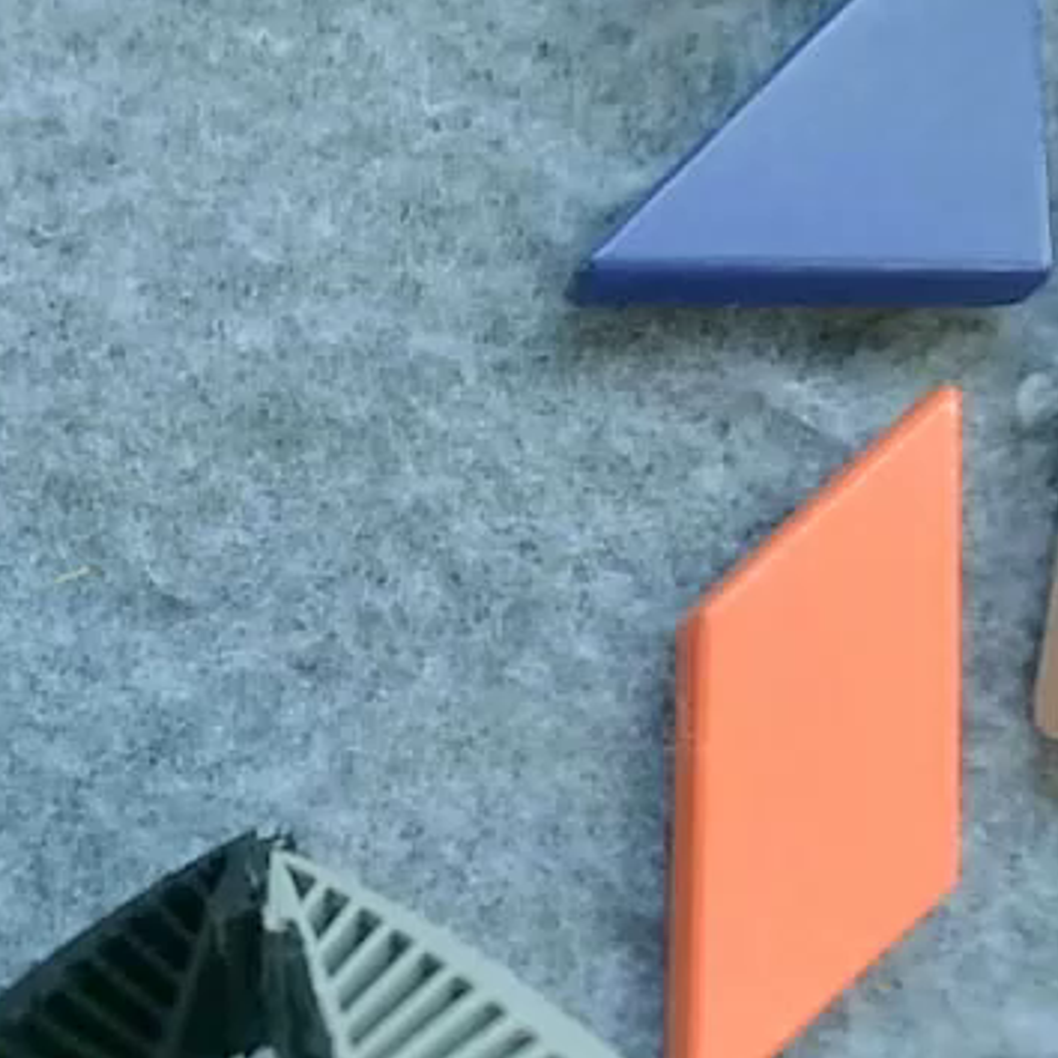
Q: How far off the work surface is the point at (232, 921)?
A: 1.7 cm.
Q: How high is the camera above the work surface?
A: 13.5 cm.
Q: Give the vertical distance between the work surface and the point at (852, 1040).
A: 0.0 cm.
